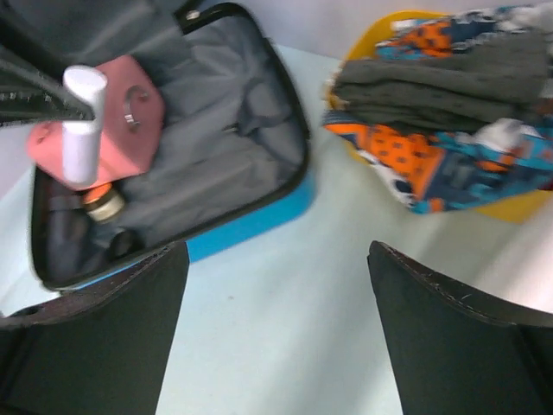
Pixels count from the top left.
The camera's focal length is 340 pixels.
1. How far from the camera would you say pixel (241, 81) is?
617 millimetres.
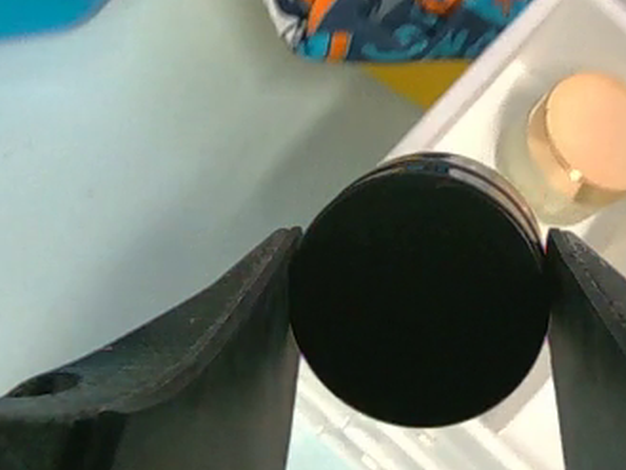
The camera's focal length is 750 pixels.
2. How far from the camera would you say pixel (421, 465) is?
362 millimetres.
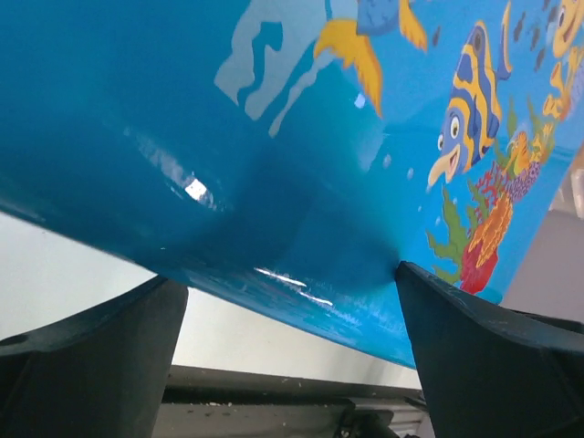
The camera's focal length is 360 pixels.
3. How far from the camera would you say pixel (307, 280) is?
133 millimetres.
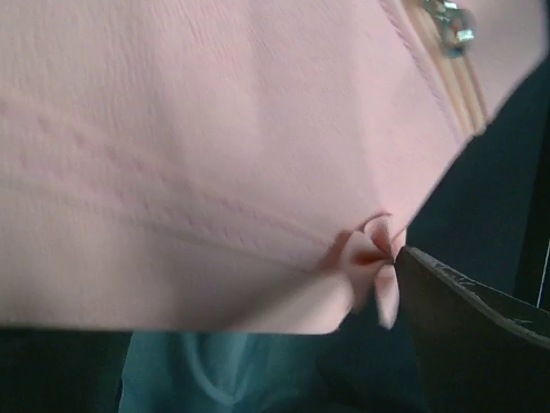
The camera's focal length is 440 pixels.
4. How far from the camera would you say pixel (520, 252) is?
241 millimetres.
